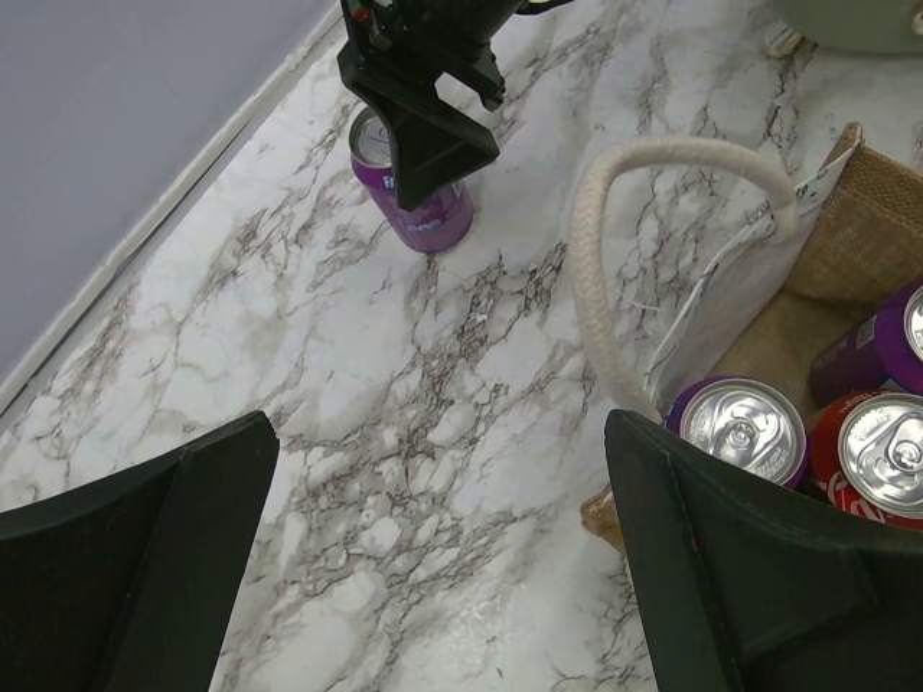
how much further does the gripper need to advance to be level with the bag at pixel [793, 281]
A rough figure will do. 18 centimeters or so.
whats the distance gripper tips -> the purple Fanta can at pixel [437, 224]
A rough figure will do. Distance is 29 centimeters.
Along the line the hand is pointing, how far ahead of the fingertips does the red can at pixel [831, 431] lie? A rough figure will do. Around 5 centimeters to go.
